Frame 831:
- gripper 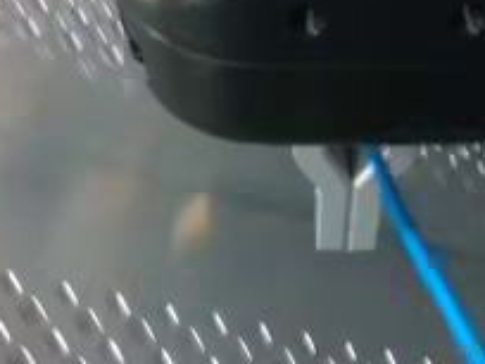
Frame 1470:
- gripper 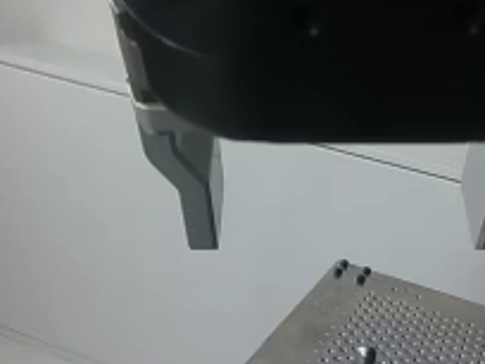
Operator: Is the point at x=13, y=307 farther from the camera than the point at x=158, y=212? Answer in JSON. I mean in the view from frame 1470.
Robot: {"estimate": true}
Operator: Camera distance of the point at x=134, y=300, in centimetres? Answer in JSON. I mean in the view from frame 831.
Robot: {"estimate_cm": 29.0}
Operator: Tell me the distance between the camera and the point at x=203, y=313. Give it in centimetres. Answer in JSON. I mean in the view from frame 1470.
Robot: {"estimate_cm": 159.1}
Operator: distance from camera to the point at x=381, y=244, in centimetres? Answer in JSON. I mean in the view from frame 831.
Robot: {"estimate_cm": 35.8}
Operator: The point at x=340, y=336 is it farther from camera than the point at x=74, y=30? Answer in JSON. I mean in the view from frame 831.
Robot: {"estimate": false}
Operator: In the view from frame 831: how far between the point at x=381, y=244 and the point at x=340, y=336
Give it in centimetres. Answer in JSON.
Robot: {"estimate_cm": 6.3}
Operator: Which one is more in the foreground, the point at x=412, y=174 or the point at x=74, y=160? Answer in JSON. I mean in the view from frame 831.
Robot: {"estimate": "point at x=74, y=160"}
